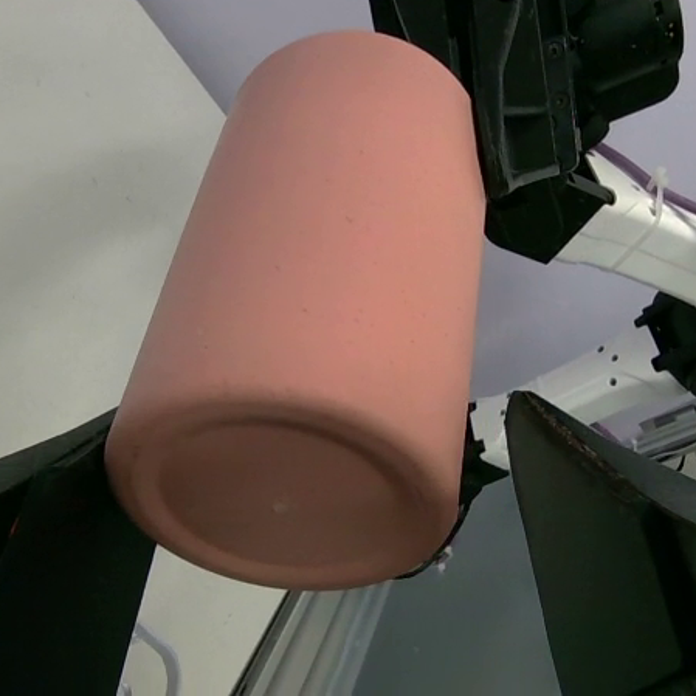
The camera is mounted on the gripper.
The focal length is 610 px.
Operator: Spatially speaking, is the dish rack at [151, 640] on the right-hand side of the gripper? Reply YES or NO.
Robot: NO.
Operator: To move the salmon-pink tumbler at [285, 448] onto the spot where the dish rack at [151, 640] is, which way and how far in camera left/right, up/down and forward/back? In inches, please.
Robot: 5.4 left / 7.7 down / 12.6 forward
